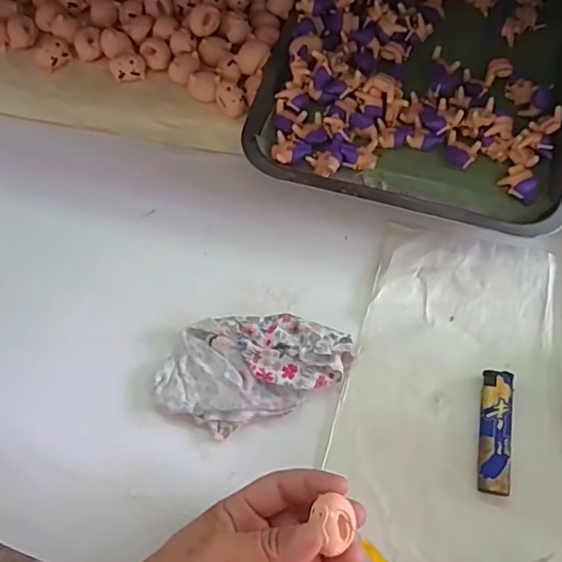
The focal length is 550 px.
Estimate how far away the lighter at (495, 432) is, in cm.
37.0
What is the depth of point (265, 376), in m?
0.378
